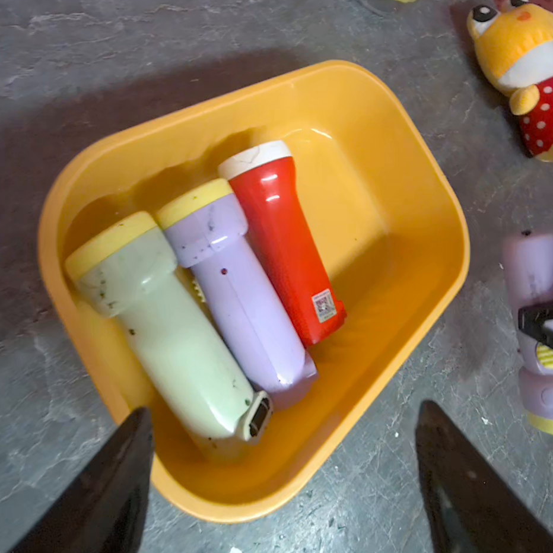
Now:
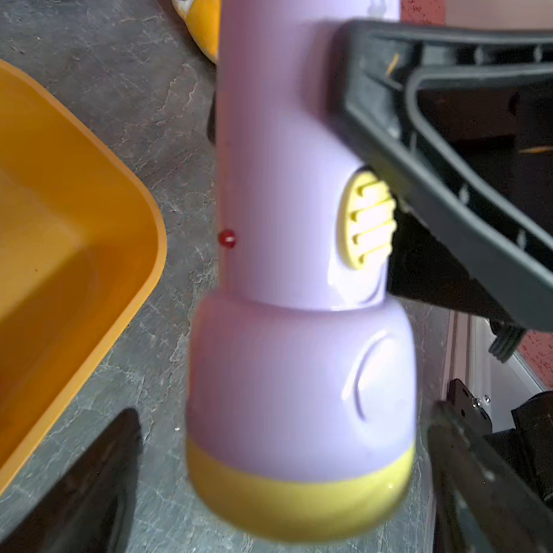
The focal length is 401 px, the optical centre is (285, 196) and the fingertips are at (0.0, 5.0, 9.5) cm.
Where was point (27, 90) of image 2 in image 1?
[391, 105]
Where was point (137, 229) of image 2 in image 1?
[435, 232]
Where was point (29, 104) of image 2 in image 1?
[387, 116]
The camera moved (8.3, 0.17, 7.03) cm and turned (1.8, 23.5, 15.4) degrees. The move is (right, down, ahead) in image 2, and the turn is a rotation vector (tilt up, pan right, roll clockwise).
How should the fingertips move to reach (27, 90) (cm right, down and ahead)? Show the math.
In image 1: (391, 105)
Lens distortion: small
Without the rotation = (391, 105) rotated by (-1.8, -23.5, -15.4) degrees = (200, 117)
Parallax in x = 200 - 27 = 173 px
Pixels from centre = 200 - 285 = -85 px
Depth = (focal length · move right - pixels from centre · move ahead) / parallax = (401 · 8.3 - (-85) · 7.03) / 173 = (3328.3 - (-597.55)) / 173 = 3925.85 / 173 = 22.7 cm
Right of the camera ≈ -14.6 cm
Down from the camera ≈ -5.7 cm
From the fingertips = (right, down, depth) - fingertips = (-14.6, -5.7, 22.7) - (0.0, 5.0, 9.5) = (-14.6, -10.7, 13.2) cm
Between the fingers? no
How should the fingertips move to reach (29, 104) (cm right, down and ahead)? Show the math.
In image 1: (387, 116)
Lens distortion: small
Without the rotation = (387, 116) rotated by (-1.8, -23.5, -15.4) degrees = (199, 128)
Parallax in x = 199 - 29 = 170 px
Pixels from centre = 199 - 285 = -86 px
Depth = (focal length · move right - pixels from centre · move ahead) / parallax = (401 · 8.3 - (-86) · 7.03) / 170 = (3328.3 - (-604.58)) / 170 = 3932.88 / 170 = 23.1 cm
Right of the camera ≈ -14.7 cm
Down from the camera ≈ -5.0 cm
From the fingertips = (right, down, depth) - fingertips = (-14.7, -5.0, 23.1) - (0.0, 5.0, 9.5) = (-14.7, -10.0, 13.6) cm
Between the fingers? no
